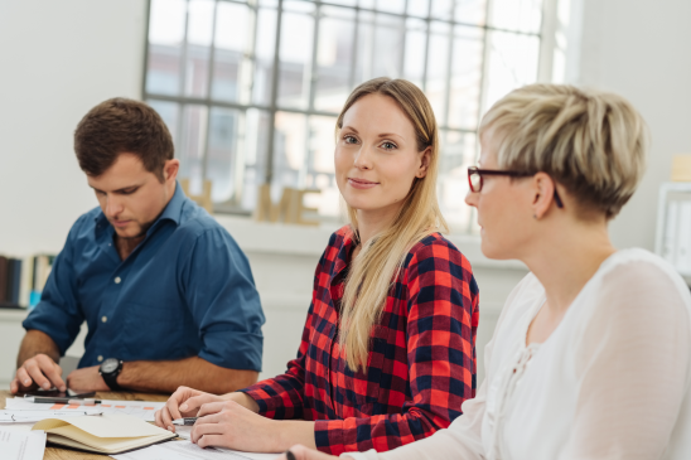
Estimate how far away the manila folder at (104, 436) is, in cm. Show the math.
Edges: (46, 434), (174, 434)
Real size across the view ≈ 21.6 cm
Apparent size = 174 - 46 = 128 px
Focal length ≈ 780 px
Distance from the camera = focal length * real size / apparent size = 780 * 21.6 / 128 = 131.6 cm
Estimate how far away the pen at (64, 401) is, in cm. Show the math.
Edges: (27, 399), (101, 402)
Real size across the view ≈ 16.0 cm
Apparent size = sqrt((101 - 27)^2 + (402 - 399)^2) = 74 px
Distance from the camera = focal length * real size / apparent size = 780 * 16.0 / 74 = 168.6 cm
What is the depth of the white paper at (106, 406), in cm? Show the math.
Edges: (6, 402), (160, 409)
Real size across the view ≈ 32.6 cm
Apparent size = sqrt((160 - 6)^2 + (409 - 402)^2) = 154 px
Distance from the camera = focal length * real size / apparent size = 780 * 32.6 / 154 = 165.1 cm
